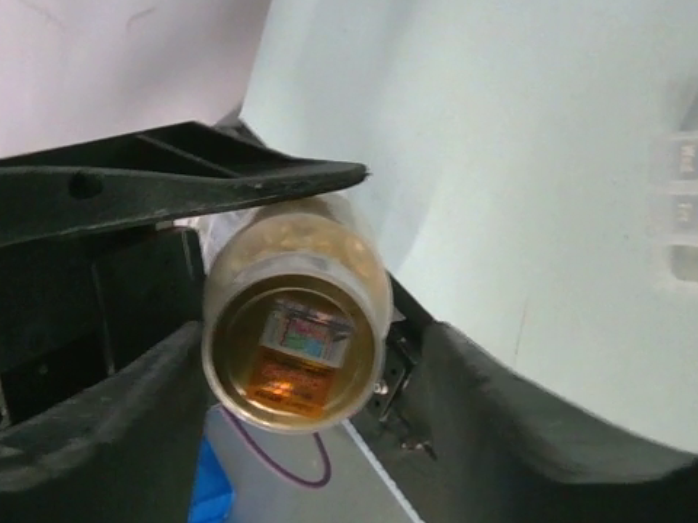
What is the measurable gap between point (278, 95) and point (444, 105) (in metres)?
0.23

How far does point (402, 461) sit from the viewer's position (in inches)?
21.50

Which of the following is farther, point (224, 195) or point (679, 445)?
point (679, 445)

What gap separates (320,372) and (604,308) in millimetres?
312

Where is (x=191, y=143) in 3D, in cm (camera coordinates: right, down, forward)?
(-5.6, -4.2, 21.9)

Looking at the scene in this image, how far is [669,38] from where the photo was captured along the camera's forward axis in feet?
1.17

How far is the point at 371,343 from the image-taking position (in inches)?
5.38

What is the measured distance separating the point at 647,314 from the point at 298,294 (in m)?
0.31

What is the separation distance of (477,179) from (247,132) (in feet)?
1.10

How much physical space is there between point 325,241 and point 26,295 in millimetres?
103

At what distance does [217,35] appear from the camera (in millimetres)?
688

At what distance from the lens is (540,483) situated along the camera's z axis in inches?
2.86

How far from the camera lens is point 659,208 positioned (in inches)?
14.56

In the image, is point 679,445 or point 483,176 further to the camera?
point 483,176

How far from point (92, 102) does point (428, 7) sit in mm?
375

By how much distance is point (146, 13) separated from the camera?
629 millimetres

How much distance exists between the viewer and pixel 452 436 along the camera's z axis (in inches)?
4.63

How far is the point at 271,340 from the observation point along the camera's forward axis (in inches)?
5.35

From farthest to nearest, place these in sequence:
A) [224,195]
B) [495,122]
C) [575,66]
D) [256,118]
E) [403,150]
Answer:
[256,118] > [403,150] > [495,122] > [575,66] > [224,195]

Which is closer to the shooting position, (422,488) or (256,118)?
(422,488)

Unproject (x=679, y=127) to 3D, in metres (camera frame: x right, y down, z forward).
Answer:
(0.185, -0.076, 0.358)

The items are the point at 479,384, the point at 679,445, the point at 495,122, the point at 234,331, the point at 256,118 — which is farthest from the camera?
the point at 256,118

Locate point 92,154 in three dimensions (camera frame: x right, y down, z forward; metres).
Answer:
(-0.079, -0.033, 0.187)
